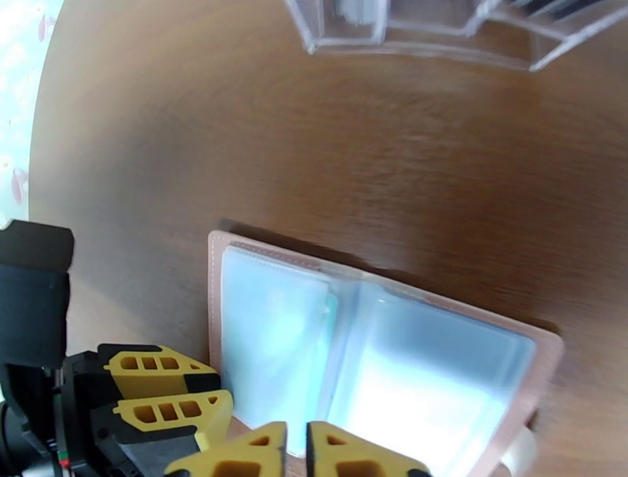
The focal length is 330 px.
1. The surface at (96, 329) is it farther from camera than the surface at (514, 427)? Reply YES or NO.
YES
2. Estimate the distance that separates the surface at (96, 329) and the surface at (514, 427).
34.1 cm
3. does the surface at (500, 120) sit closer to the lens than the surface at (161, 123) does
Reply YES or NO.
YES
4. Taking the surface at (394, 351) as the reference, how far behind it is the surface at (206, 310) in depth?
5.2 cm
